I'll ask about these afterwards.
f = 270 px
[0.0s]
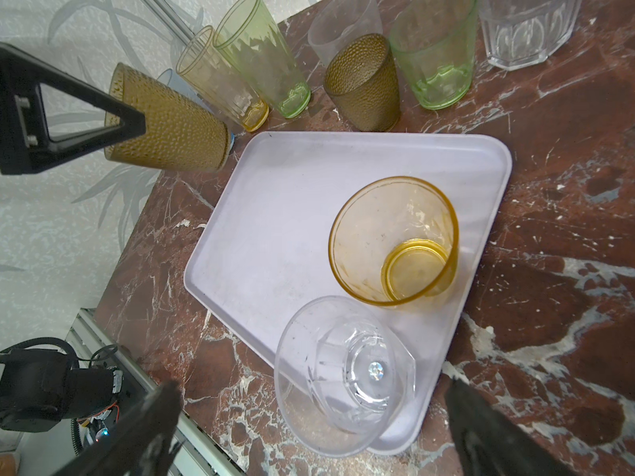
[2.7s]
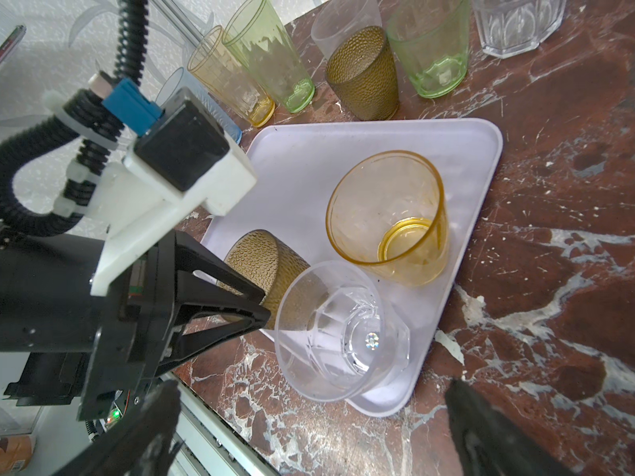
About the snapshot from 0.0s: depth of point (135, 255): 0.58 m.
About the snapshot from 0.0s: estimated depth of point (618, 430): 0.16 m.
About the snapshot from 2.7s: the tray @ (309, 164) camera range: 0.39 m.
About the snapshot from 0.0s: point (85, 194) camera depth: 0.62 m.
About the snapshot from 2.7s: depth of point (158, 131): 0.10 m.
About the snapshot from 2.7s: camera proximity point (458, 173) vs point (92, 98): Point (92, 98).
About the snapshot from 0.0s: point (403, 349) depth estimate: 0.22 m.
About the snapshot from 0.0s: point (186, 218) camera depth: 0.52 m.
